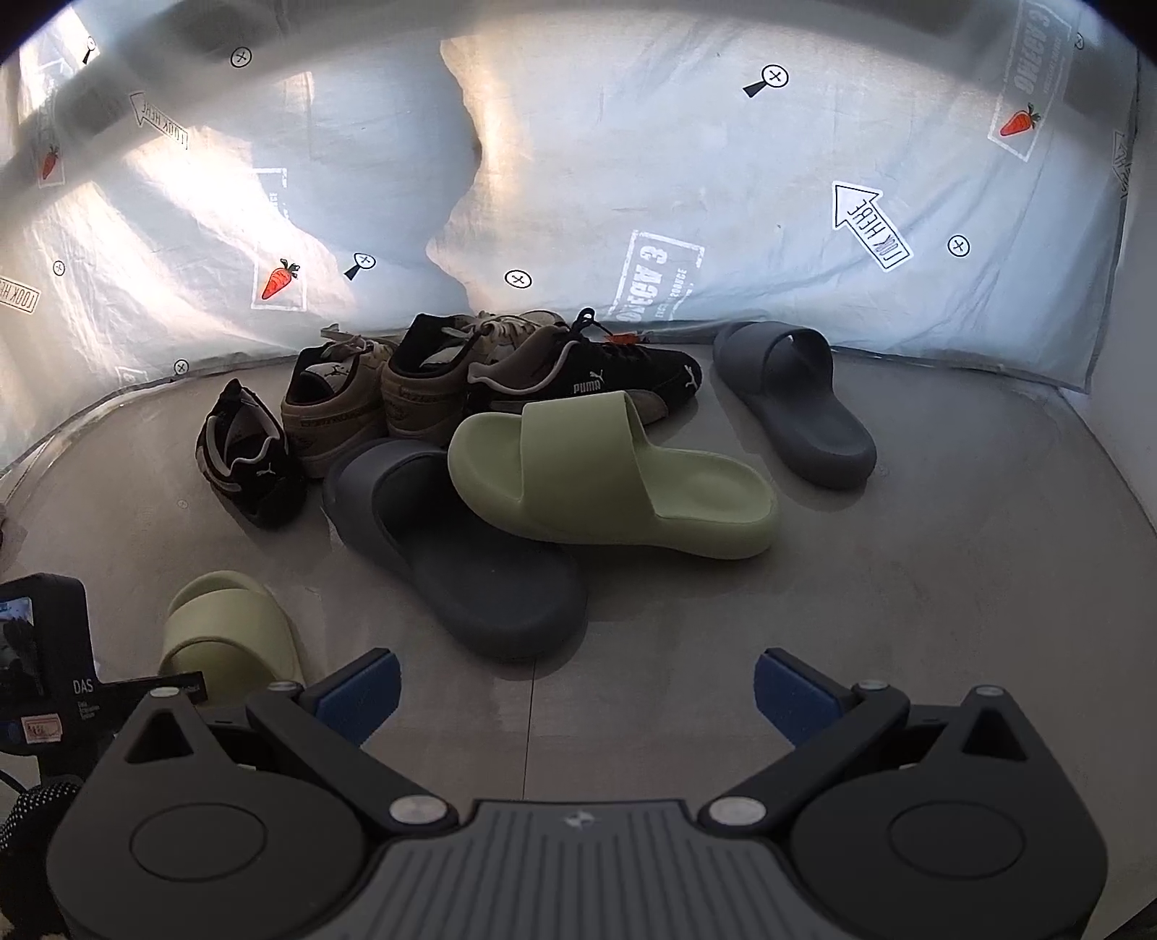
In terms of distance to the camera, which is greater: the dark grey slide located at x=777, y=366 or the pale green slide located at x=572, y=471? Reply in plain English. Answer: Looks like the dark grey slide.
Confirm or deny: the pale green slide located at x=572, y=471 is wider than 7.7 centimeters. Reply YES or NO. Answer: YES
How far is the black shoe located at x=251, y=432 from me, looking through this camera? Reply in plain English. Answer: The depth is 44 centimeters.
